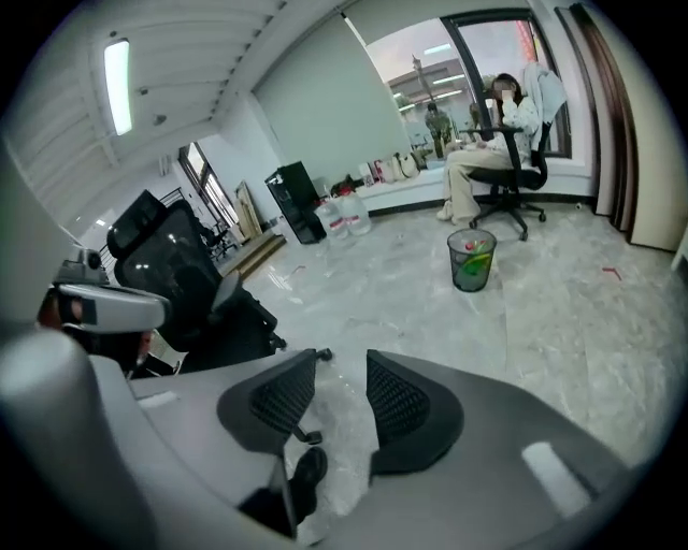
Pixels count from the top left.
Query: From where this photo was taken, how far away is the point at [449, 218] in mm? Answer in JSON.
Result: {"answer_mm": 1318}
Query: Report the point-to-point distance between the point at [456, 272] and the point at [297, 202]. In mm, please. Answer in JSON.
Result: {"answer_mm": 1877}
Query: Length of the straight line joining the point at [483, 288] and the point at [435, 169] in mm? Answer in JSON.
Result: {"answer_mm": 1465}
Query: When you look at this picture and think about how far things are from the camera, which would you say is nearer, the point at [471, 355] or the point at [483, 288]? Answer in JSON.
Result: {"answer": "point at [471, 355]"}
